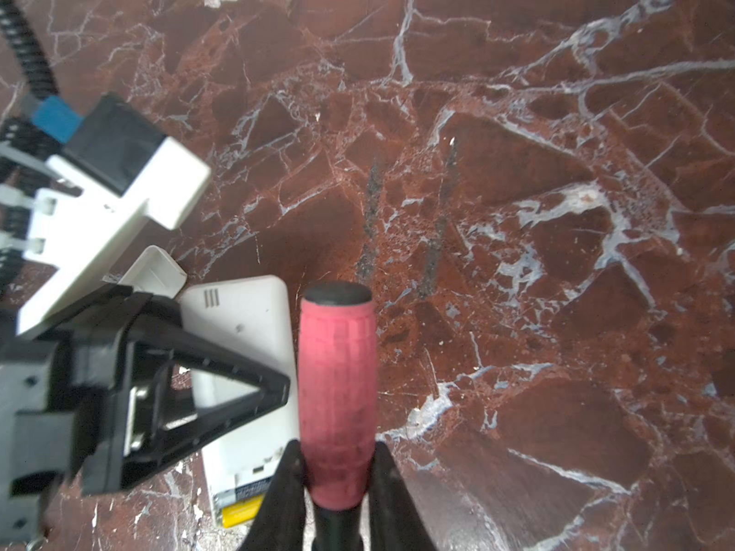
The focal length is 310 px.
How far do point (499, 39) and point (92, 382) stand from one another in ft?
1.003

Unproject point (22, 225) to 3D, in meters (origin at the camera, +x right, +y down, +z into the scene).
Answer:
(-0.133, -0.018, 0.105)

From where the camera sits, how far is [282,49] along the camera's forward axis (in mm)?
256

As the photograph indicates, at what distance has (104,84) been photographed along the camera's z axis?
0.891 ft

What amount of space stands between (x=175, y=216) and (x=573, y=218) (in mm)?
224

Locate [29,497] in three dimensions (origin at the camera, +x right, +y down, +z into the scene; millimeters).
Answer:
(-107, 66, 86)

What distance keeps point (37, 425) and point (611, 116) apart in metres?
0.320

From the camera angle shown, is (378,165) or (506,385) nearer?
(506,385)

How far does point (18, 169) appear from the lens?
108 mm

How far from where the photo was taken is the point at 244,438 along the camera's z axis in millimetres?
158

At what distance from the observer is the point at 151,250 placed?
8.91 inches

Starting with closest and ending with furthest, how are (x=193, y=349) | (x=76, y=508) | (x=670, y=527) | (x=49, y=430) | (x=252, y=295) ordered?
(x=49, y=430) < (x=193, y=349) < (x=252, y=295) < (x=670, y=527) < (x=76, y=508)

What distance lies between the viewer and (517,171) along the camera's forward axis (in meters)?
0.217

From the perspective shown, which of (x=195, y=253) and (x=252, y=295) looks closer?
(x=252, y=295)

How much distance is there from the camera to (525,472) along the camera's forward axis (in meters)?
0.184

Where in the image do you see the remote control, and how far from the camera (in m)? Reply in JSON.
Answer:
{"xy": [244, 334], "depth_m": 0.152}

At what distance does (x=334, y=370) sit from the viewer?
76mm

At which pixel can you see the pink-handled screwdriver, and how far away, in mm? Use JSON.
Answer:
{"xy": [337, 372], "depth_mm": 76}

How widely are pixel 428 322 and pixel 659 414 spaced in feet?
0.411
